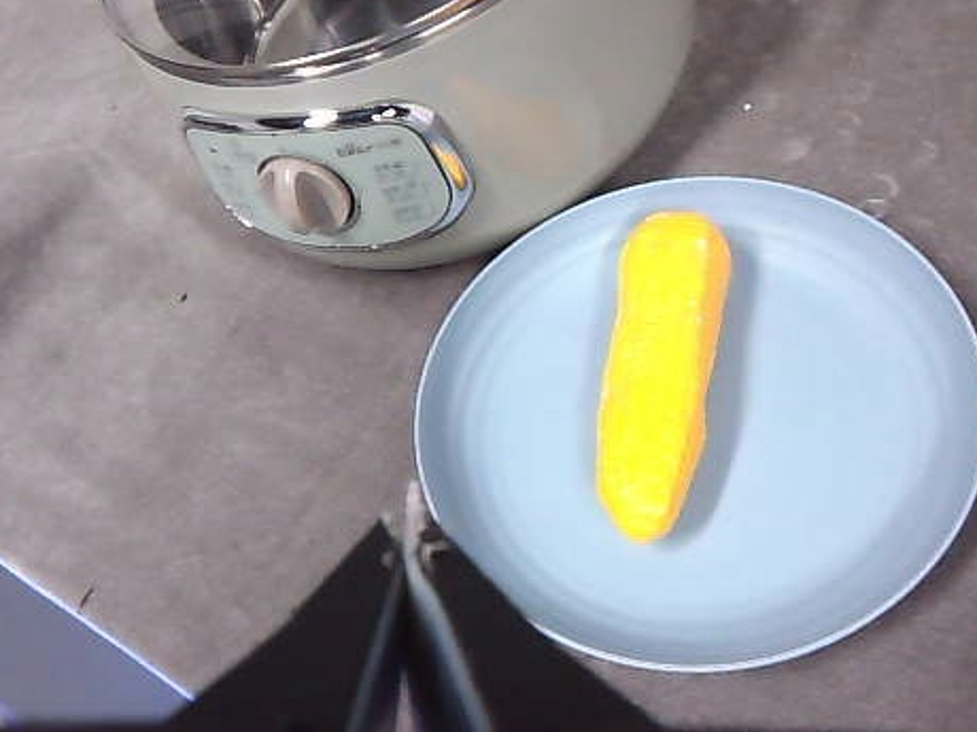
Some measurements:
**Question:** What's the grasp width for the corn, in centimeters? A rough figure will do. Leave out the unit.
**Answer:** 4

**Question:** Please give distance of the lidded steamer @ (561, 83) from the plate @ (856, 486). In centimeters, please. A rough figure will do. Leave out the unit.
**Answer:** 18

